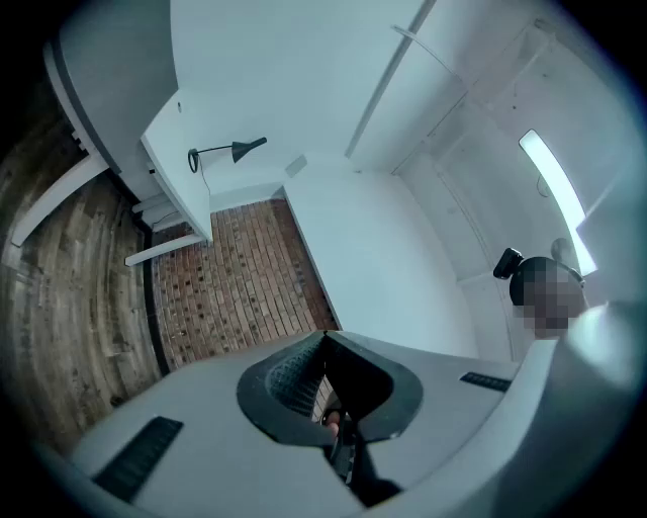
<question>Point (229,301) or point (424,250): which one is nearer the camera? Tell me briefly.</question>
<answer>Looking at point (229,301) and point (424,250), the camera sits closer to point (229,301).</answer>
<question>Point (303,228) or point (433,160): which one is nearer the camera? Tell me briefly.</question>
<answer>Looking at point (303,228) and point (433,160), the camera sits closer to point (303,228).</answer>
<question>Point (312,303) or point (359,212): which one is nearer the camera? Tell me briefly.</question>
<answer>Looking at point (312,303) and point (359,212), the camera sits closer to point (312,303).</answer>
